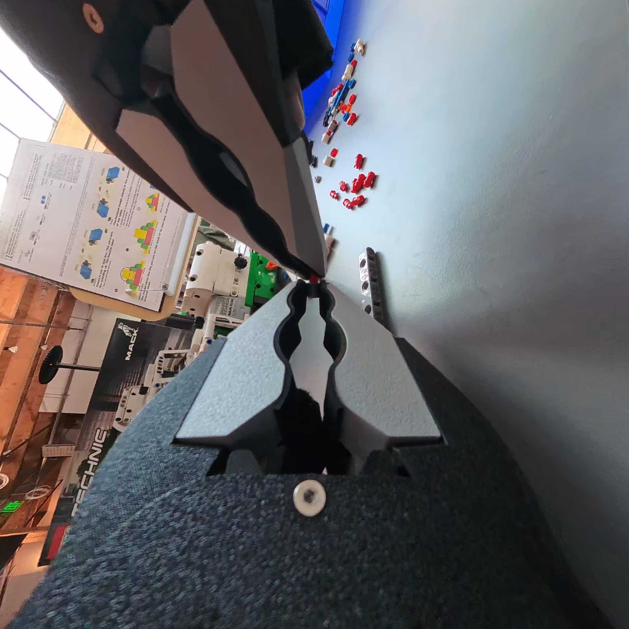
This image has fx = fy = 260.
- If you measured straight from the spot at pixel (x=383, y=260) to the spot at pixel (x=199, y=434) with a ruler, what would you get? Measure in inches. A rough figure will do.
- Roughly 5 inches in a straight line.
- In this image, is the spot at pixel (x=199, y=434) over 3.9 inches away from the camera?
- no
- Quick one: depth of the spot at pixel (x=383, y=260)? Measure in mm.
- 157 millimetres from the camera.
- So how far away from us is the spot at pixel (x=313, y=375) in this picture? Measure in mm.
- The spot at pixel (x=313, y=375) sits about 200 millimetres away.
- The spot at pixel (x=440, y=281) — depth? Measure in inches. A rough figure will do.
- Maybe 5 inches.
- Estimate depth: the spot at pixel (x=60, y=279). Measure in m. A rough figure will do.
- 0.55 metres.
